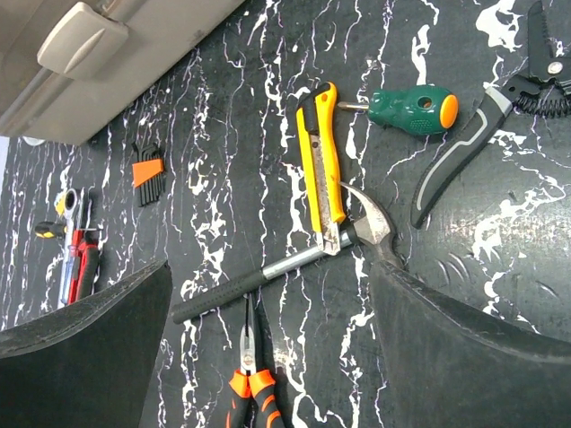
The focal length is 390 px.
Say whether the spot at pixel (249,294) sits closer to the lens than the spot at pixel (190,283) does.
A) No B) Yes
B) Yes
Say whether the spot at pixel (455,161) sits closer to the lens than the spot at pixel (249,323) does.
A) Yes B) No
A) Yes
Say whether the spot at pixel (360,47) sits closer to the lens than the spot at pixel (70,196) does.
A) Yes B) No
A) Yes
Along the viewing direction, how far away is the spot at pixel (537,326)?
A) 9.2 inches B) 5.3 inches C) 16.0 inches
A) 9.2 inches
What's the straight distance from the spot at pixel (249,294) over to the spot at pixel (249,323)?
A) 1.0 inches B) 2.8 inches C) 1.7 inches D) 0.6 inches
A) 1.0 inches
How far is the spot at pixel (537,326) from the spot at pixel (70,196)?
A) 33.5 inches B) 22.7 inches
B) 22.7 inches
